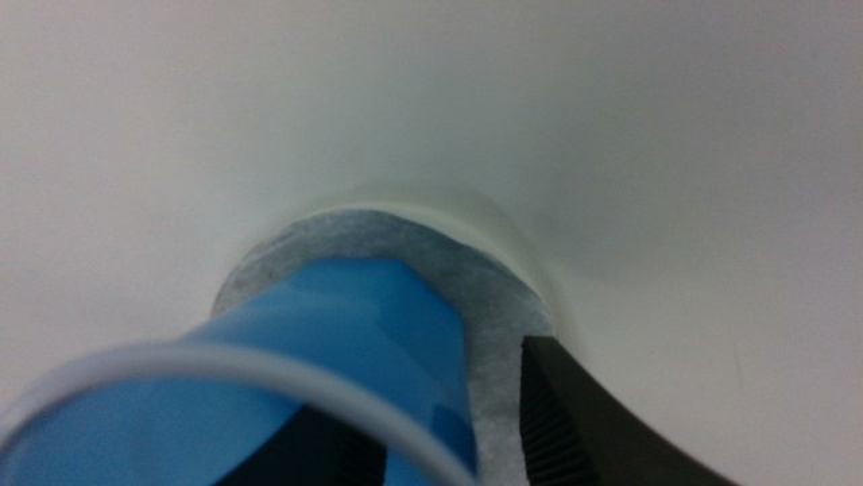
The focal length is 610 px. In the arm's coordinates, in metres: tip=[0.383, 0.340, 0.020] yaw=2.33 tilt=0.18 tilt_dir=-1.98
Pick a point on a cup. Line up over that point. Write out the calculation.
Cup: pixel (364, 336)
Going straight down, the gripper lands at: (462, 380)
Error right in the picture ~ -0.019 m
Error up in the picture ~ 0.012 m
Picture right, in the arm's axes = (cos(yaw), sin(yaw)) = (cos(2.33), sin(2.33)) = (-0.688, 0.725)
Picture up, in the arm's axes = (-sin(yaw), cos(yaw)) = (-0.725, -0.688)
Move = error right * picture right + error up * picture up = -0.019 * (-0.688, 0.725) + 0.012 * (-0.725, -0.688) = (0.004, -0.022) m
New position = tip + move = (0.383, 0.340) + (0.004, -0.022) = (0.387, 0.318) m
Length of the move = sqrt(0.004**2 + (-0.022)**2) = 0.022 m
Lined up already (within 0.02 m)? 0.022 >= 0.02, so no
